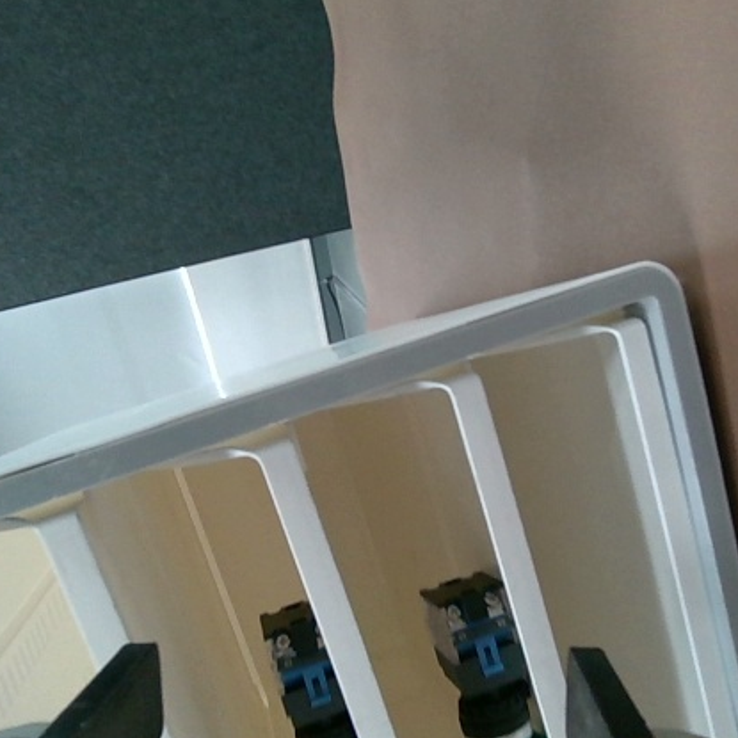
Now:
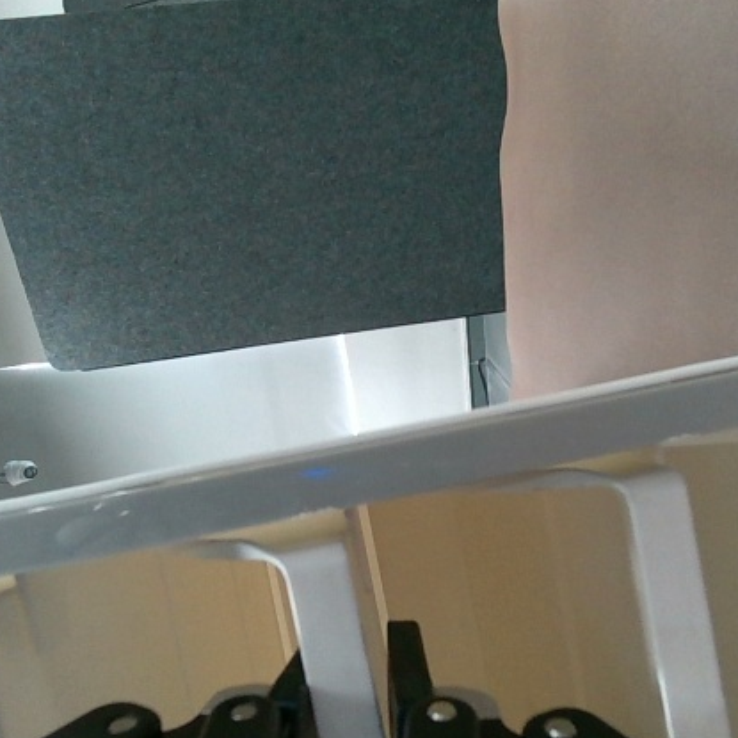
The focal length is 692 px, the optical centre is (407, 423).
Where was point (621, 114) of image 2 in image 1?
[431, 93]
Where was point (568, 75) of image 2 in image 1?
[386, 51]
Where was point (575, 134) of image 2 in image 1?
[397, 101]
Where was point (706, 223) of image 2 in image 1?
[499, 187]
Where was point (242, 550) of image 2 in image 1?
[233, 453]
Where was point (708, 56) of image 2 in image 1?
[487, 63]
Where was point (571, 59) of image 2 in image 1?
[387, 38]
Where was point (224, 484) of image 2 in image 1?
[221, 415]
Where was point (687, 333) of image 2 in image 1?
[495, 267]
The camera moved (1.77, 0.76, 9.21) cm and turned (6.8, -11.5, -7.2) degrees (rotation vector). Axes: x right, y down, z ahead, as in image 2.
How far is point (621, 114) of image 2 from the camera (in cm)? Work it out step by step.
Same point in image 1: (431, 93)
Lens distortion: small
Corrected for the turn = (431, 93) rotated by (-6.8, 11.5, 7.2) degrees = (604, 194)
Disparity in y = 194 - 114 = 80 px
Pixels from centre = 194 - 423 = -229 px
Depth = (focal length × move down - pixels from centre × move ahead) / disparity = (692 × 0.76 - (-229) × 9.21) / 80 = (525.92 - (-2109.09)) / 80 = 2635.01 / 80 = 32.9 cm
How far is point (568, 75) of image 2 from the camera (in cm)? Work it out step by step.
Same point in image 1: (386, 51)
Lens distortion: small
Corrected for the turn = (386, 51) rotated by (-6.8, 11.5, 7.2) degrees = (564, 154)
Disparity in y = 154 - 75 = 79 px
Pixels from centre = 154 - 423 = -269 px
Depth = (focal length × move down - pixels from centre × move ahead) / disparity = (692 × 0.76 - (-269) × 9.21) / 79 = (525.92 - (-2477.49)) / 79 = 3003.41 / 79 = 38.0 cm
